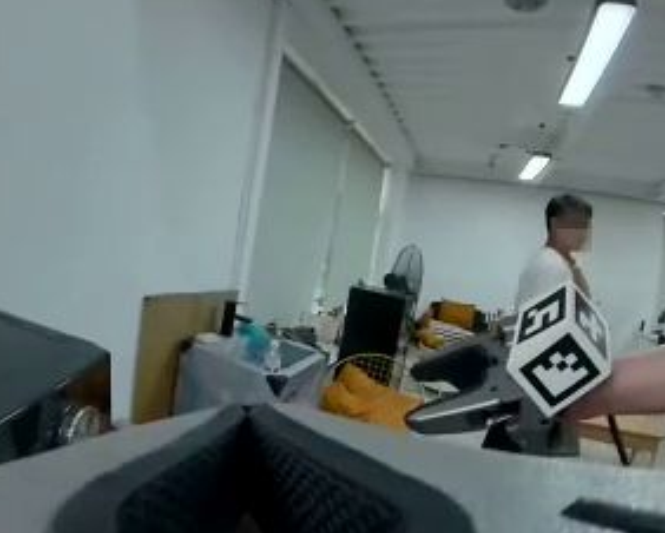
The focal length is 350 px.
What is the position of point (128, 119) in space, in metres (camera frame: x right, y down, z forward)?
(-0.698, -0.519, 1.037)

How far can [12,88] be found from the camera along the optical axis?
0.637 meters

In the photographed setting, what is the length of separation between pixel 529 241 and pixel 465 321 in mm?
1525

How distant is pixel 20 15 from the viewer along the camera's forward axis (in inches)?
22.97

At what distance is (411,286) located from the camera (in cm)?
373.9

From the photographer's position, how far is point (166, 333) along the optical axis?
1410 mm

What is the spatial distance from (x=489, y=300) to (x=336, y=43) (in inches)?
174.63

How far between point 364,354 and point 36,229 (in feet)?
7.176

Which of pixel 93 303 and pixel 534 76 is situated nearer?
pixel 93 303

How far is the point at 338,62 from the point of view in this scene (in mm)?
2572

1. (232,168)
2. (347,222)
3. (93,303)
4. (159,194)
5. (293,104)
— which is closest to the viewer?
(93,303)

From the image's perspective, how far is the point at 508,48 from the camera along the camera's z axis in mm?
2331

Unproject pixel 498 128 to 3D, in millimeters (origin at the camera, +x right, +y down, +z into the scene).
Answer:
(1960, -1516, 3904)

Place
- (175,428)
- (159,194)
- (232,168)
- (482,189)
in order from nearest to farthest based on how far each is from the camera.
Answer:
(175,428) → (159,194) → (232,168) → (482,189)

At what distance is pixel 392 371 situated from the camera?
2.437m

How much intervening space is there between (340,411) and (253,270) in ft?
3.508

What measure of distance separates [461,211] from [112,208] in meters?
5.350

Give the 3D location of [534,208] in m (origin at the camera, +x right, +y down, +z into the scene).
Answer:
(3.096, -0.809, 5.299)

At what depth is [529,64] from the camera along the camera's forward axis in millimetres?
2499

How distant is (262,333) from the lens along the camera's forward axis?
181.5 cm

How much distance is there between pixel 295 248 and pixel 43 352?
2.619 metres

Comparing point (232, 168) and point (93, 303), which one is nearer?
point (93, 303)

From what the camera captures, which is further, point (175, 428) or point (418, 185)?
point (418, 185)
